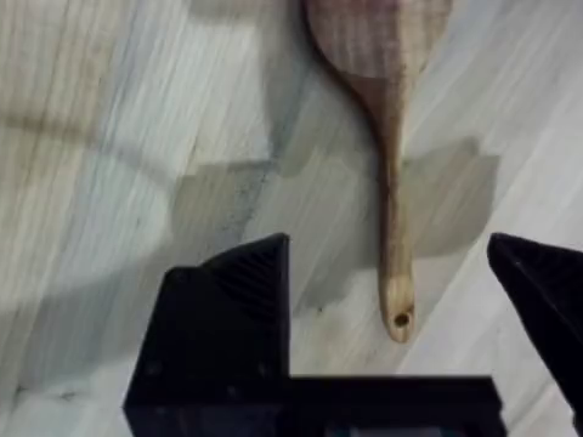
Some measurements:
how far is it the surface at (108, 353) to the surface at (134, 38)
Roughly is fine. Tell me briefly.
Roughly 18 centimetres in a straight line.

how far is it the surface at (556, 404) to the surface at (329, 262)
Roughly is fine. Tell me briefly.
Around 25 centimetres.

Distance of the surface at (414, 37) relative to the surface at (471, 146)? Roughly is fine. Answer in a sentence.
I'd say 8 centimetres.

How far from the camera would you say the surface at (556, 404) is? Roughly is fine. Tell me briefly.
Roughly 36 centimetres.

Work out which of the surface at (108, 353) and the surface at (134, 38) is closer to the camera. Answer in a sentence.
It's the surface at (134, 38).

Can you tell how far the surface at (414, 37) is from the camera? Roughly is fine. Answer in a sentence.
I'd estimate 22 centimetres.

